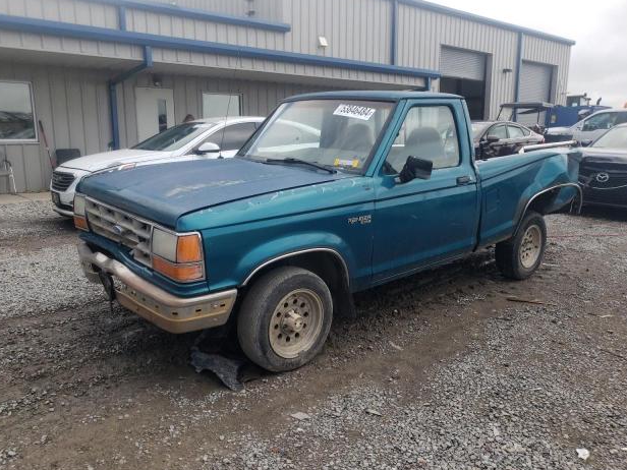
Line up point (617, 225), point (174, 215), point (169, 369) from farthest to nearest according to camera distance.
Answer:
point (617, 225), point (169, 369), point (174, 215)

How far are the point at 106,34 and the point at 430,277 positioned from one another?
8272 mm

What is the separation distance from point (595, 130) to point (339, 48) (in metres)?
8.08

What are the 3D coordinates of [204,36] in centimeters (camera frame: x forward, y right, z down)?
(1226, -254, -462)

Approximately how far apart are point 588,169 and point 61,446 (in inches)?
361

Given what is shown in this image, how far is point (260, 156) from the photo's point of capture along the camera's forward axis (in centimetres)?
450

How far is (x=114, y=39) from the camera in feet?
34.4

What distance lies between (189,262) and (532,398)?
230 cm

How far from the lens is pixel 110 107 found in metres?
12.5

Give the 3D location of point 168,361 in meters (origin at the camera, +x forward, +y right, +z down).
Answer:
(3.72, -1.02, 0.89)

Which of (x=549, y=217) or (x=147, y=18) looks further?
(x=147, y=18)

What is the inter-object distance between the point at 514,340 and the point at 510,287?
140 centimetres

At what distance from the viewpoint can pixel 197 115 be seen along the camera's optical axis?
1398cm

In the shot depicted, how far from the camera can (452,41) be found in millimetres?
20296

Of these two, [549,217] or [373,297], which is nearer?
[373,297]

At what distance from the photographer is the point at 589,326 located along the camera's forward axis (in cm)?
454

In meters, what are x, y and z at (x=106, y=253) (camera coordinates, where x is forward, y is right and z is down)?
(3.75, -1.47, 0.13)

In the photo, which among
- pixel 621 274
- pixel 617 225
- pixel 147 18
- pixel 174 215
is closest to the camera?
pixel 174 215

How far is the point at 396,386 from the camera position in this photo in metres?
3.49

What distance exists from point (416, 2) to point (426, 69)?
2.56 m

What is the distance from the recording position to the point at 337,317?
4634mm

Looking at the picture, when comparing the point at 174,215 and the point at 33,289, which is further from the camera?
the point at 33,289

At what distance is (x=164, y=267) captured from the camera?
3.06 meters
